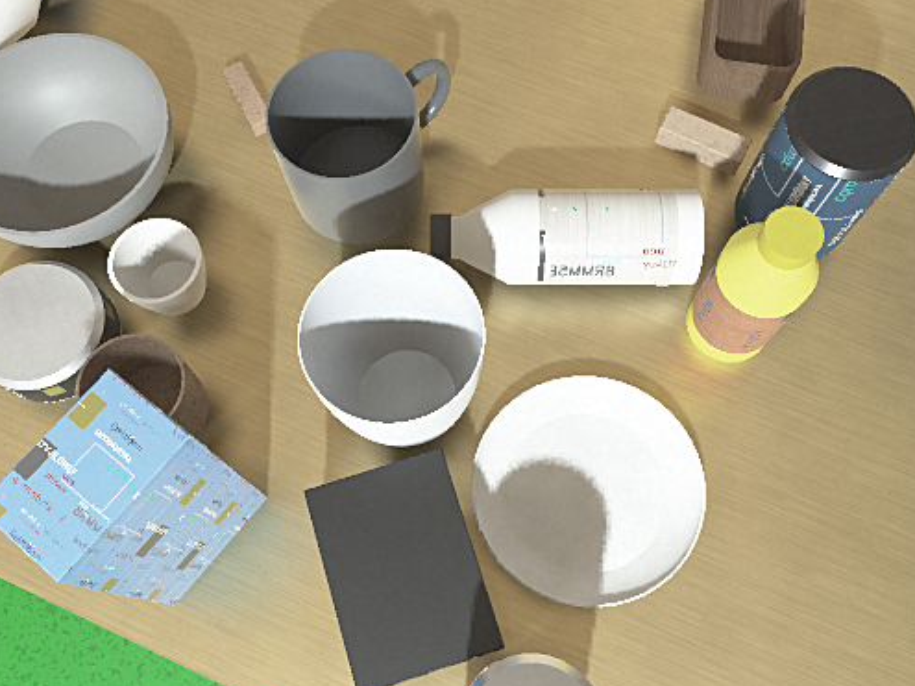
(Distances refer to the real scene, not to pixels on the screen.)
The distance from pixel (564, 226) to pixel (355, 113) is 17.6 centimeters.
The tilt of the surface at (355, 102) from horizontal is 89 deg.
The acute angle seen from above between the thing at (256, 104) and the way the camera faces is 25 deg.
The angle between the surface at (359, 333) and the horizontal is 78 deg.
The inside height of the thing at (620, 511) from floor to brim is 1.3 centimeters.
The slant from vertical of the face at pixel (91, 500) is 90 deg.
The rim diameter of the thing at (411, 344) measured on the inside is 9.4 centimeters.
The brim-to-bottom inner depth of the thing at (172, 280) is 3.8 centimeters.
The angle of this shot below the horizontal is 70 deg.
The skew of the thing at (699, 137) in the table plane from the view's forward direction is 59 deg.
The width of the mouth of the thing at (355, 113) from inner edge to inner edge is 8.8 centimeters.
